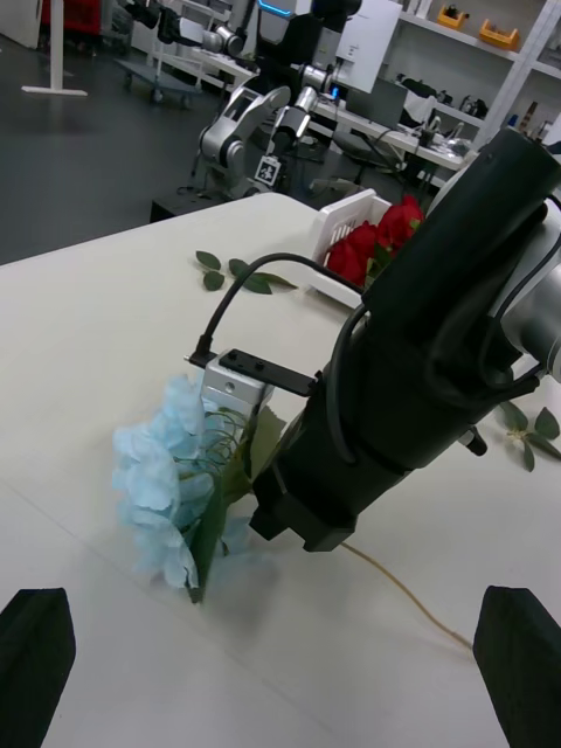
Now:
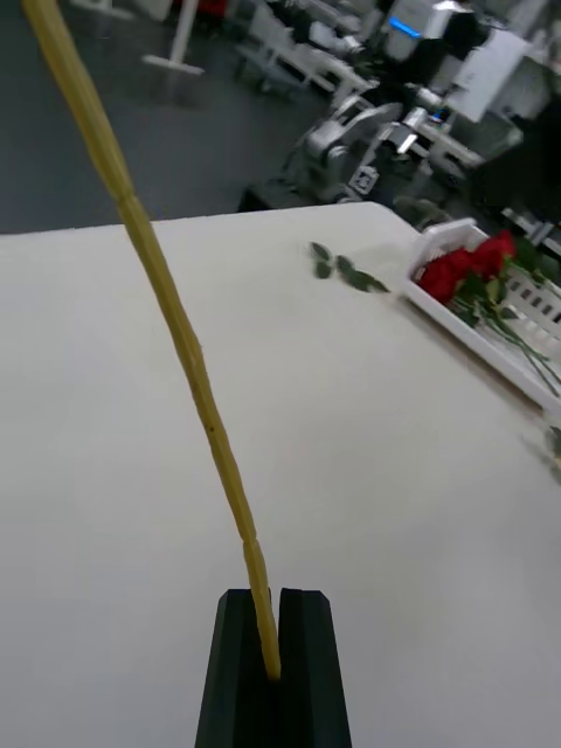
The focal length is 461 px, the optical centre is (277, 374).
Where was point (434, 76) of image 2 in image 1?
[315, 53]
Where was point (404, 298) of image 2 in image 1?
[313, 291]
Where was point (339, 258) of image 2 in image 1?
[231, 263]
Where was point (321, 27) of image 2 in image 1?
[191, 22]
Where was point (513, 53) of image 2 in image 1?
[390, 18]
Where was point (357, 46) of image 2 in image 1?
[229, 36]
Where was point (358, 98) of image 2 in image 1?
[243, 89]
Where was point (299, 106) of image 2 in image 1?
[197, 110]
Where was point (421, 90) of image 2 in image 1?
[306, 69]
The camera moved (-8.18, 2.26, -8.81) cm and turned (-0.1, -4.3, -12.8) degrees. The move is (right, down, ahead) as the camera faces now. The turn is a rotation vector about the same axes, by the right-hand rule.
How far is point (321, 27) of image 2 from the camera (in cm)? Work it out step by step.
Match in image 1: (191, 22)
Lens distortion: too large to triangulate
Depth by eye ≈ 196.8 cm
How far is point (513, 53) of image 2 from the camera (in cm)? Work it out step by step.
Match in image 1: (390, 18)
Lens distortion: too large to triangulate
Depth by eye ≈ 241.0 cm
